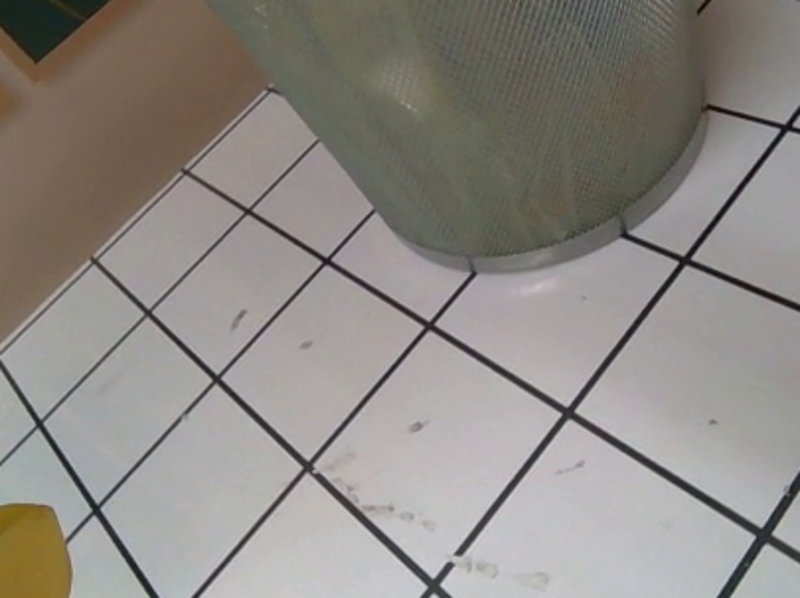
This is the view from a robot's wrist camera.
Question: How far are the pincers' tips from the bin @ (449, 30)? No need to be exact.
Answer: I'd put it at 0.25 m.

